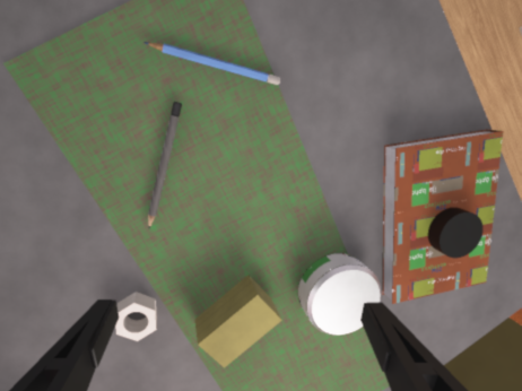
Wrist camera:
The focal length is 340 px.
Query: Gripper-to-nut at x=137, y=326 alignment offset, please.
(a) left by 104 mm / up by 206 mm
(b) left by 104 mm / down by 206 mm
(c) right by 104 mm / up by 206 mm
(d) right by 104 mm / down by 206 mm
Result: (b) left by 104 mm / down by 206 mm
Query: How far does the pen at x=164, y=161 lie from the point of view of this shot?
(a) 86 mm
(b) 163 mm
(c) 45 mm
(d) 312 mm
Result: (d) 312 mm
Query: Up or down in my own frame, to aim at the surface at x=347, y=336?
(a) up
(b) down
Result: (b) down
Query: How far in front of the end effector tip, along its axis, is the pencil at x=215, y=62?
(a) 1067 mm
(b) 246 mm
(c) 512 mm
(d) 2221 mm
Result: (b) 246 mm
Query: How far in front of the end effector tip, along its axis, is the can at x=337, y=293?
(a) 112 mm
(b) 60 mm
(c) 208 mm
Result: (c) 208 mm
